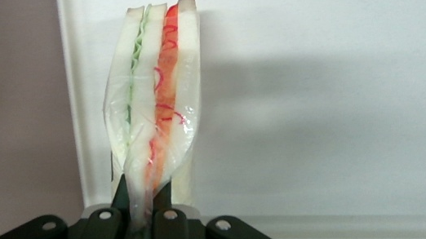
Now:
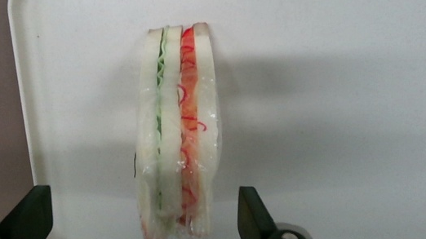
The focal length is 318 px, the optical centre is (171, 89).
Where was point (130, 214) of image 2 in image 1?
hidden
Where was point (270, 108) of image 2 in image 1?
[326, 70]
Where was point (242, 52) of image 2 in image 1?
[298, 9]
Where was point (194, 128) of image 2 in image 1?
moved
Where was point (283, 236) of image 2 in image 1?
on the gripper
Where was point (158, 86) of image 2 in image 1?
moved
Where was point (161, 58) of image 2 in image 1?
moved
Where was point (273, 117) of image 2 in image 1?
[329, 78]
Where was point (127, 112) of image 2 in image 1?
hidden
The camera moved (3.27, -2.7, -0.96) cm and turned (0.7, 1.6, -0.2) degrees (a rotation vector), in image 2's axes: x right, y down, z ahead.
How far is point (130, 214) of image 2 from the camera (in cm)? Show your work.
Same point in image 1: hidden, so can't triangulate
Depth by eye ≈ 28.5 cm
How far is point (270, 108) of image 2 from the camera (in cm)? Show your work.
Same point in image 1: (326, 70)
Lens distortion: small
Corrected for the turn = (326, 70) rotated by (-0.7, -1.6, 0.2) degrees = (315, 75)
Shift in x = 315 − 270 = 45 px
Pixels from centre = 315 − 171 = 144 px
Depth = (focal length × move right − pixels from centre × move ahead) ÷ shift = (318 × 3.27 − 144 × (-0.96)) ÷ 45 = (1039.86 − (-138.24)) ÷ 45 = 1178.1 ÷ 45 = 26.2 cm
